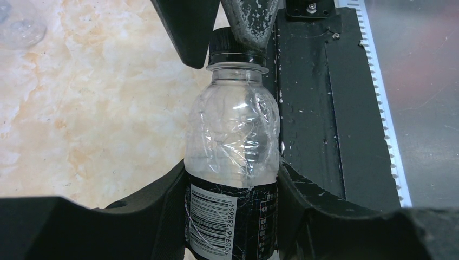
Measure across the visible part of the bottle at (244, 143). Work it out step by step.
Real size ≈ 4.4 cm
Edge pixels: (187, 143), (278, 144)
Size in pixels = √((278 - 187)² + (144 - 143)²) = 91 px
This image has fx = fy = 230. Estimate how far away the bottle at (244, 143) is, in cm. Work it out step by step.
Distance from the camera = focal length · real size / size in pixels = 230 · 4.4 / 91 = 11.1 cm
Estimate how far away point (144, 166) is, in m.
0.244
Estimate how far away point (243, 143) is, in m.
0.102
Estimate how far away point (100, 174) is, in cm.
23.9
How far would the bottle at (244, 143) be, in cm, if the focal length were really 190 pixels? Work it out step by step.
Distance from the camera = focal length · real size / size in pixels = 190 · 4.4 / 91 = 9.2 cm
